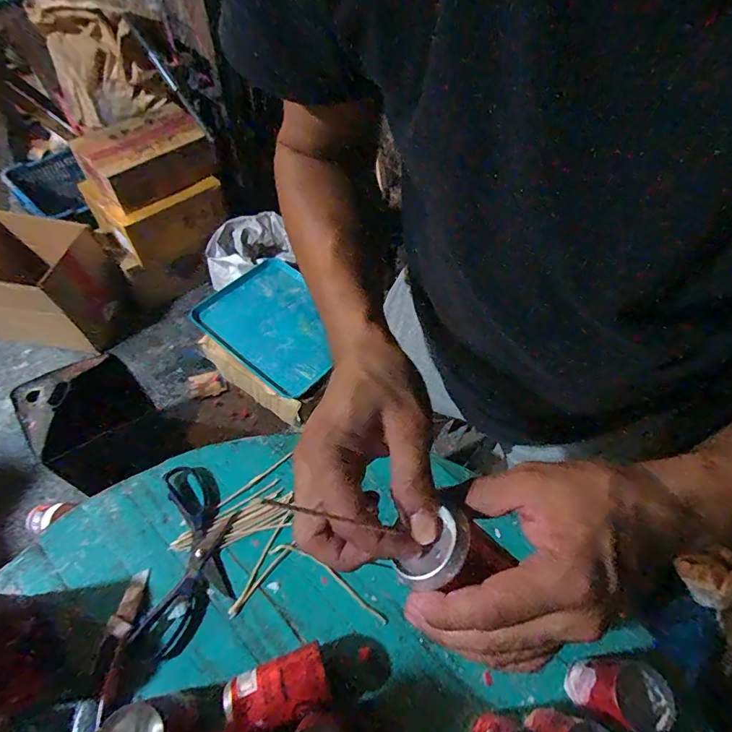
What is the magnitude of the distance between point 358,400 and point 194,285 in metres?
1.643

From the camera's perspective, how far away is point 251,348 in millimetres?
1262

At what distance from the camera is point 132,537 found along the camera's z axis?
0.509m

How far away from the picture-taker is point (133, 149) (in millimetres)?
1318

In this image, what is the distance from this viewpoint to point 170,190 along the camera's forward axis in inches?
55.73

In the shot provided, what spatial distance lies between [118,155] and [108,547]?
4.016 ft

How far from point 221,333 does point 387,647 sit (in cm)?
102.7

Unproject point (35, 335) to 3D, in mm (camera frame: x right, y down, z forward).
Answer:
(-1173, -107, 1536)

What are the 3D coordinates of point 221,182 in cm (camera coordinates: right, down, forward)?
(-52.5, -66.8, 157.6)

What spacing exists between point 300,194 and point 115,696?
512mm

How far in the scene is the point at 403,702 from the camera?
43.0 centimetres

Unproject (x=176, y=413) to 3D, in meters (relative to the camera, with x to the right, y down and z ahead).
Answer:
(-0.622, 0.158, 1.413)

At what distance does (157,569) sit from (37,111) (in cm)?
232.8

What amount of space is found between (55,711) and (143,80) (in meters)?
1.583

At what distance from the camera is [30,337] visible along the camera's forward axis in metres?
1.532

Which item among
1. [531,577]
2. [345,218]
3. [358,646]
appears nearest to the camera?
[531,577]

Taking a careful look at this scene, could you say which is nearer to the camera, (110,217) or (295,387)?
(295,387)

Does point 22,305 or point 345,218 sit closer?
point 345,218

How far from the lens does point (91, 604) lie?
1.517ft

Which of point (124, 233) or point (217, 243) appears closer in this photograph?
point (124, 233)

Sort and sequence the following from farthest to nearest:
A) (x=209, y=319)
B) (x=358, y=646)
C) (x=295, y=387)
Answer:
1. (x=209, y=319)
2. (x=295, y=387)
3. (x=358, y=646)

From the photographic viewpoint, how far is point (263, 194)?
1.789m

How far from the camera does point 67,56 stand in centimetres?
130.7
